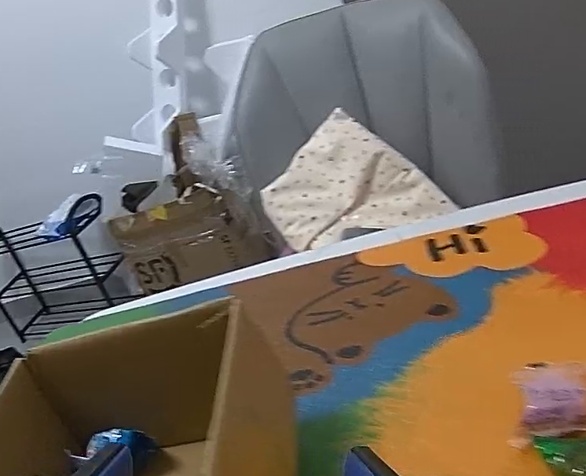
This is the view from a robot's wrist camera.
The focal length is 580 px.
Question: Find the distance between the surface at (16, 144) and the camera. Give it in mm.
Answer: Around 2095mm.

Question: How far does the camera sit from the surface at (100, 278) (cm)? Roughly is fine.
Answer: Around 197cm.

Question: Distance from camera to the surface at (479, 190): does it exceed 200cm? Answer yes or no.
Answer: No.

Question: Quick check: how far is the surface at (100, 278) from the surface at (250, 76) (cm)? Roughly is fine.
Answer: Around 116cm.

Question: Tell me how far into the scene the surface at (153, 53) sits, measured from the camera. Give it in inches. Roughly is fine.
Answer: Around 69in.

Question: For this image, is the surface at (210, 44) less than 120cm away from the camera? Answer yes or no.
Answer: No.

